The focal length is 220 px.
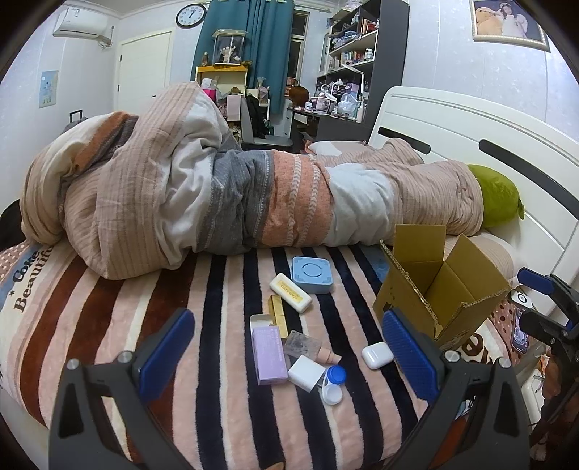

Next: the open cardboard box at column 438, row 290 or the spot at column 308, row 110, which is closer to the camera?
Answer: the open cardboard box at column 438, row 290
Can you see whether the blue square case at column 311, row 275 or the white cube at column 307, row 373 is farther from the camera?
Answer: the blue square case
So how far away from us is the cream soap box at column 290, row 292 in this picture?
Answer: ~405 mm
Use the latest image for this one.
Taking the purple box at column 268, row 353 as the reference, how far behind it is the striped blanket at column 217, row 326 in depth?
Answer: ~53 mm
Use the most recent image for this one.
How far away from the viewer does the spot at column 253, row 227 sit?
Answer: ~465 mm
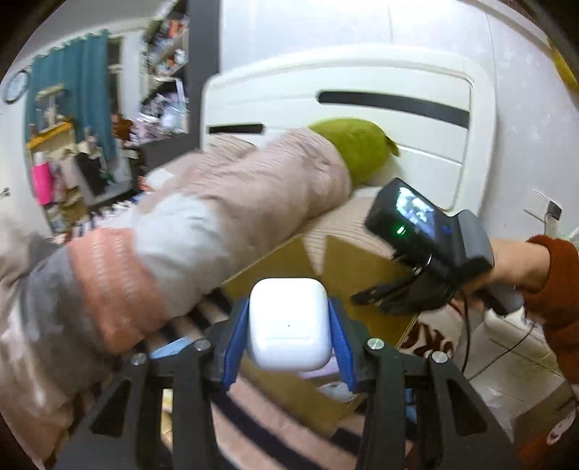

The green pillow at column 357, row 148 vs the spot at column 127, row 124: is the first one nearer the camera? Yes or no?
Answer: yes
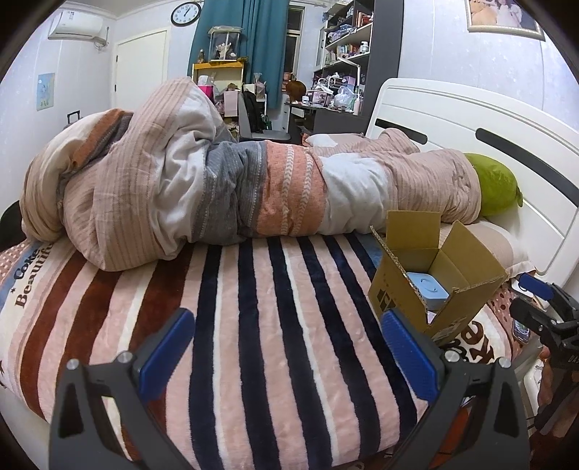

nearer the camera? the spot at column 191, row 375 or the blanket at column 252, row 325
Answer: the spot at column 191, row 375
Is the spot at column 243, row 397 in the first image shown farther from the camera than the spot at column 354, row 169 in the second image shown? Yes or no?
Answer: no
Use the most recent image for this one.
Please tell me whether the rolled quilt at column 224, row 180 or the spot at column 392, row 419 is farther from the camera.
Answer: the rolled quilt at column 224, row 180
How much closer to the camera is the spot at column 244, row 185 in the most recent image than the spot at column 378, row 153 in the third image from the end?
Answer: 278 mm
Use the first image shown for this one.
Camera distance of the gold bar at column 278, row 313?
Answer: ~367 mm
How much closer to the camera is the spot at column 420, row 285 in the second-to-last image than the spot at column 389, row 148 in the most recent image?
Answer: 486 mm
